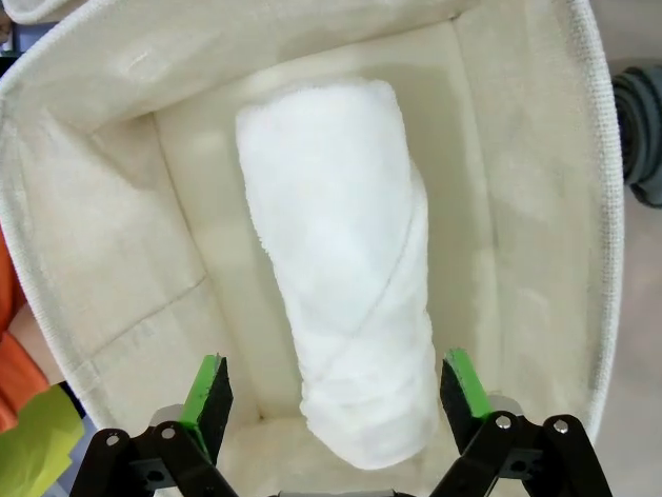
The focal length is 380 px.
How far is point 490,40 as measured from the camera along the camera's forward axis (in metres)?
0.150

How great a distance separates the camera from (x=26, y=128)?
0.124 meters

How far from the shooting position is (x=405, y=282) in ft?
0.533

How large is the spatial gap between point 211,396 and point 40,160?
0.130m

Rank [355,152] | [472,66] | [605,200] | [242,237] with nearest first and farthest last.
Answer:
[605,200], [355,152], [472,66], [242,237]

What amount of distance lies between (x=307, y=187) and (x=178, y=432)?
9.8 cm

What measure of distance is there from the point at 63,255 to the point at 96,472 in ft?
0.372

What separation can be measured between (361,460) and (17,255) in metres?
0.199

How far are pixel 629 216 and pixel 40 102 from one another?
345 millimetres

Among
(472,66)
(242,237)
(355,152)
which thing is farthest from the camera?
(242,237)

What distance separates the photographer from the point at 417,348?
17.5 cm

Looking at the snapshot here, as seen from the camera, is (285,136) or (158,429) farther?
(285,136)

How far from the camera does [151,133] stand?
0.716 feet

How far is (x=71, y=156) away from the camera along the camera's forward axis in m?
0.153

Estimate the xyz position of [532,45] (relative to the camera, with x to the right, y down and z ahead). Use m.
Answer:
(0.071, -0.072, 0.108)

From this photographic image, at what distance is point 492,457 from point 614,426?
1.046 feet

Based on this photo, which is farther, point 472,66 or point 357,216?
point 472,66

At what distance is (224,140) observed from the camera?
0.734 ft

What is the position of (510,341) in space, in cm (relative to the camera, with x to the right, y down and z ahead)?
(11.6, 5.9, 22.2)

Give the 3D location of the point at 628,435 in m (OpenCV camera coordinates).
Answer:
(0.301, 0.186, 0.264)

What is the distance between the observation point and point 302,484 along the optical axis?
0.703 feet

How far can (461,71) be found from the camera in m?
0.194

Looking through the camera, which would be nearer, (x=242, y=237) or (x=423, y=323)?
(x=423, y=323)
